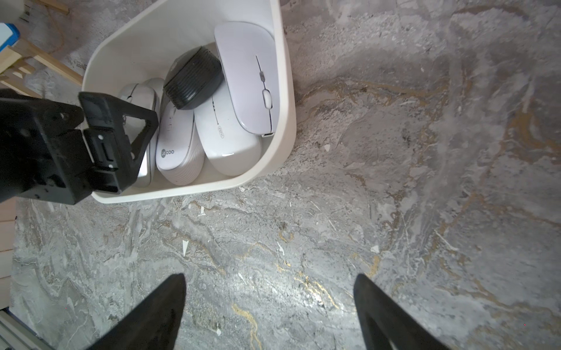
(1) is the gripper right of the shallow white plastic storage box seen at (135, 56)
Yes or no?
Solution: yes
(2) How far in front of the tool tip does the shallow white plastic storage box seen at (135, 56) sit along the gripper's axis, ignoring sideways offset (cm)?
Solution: 19.0 centimetres
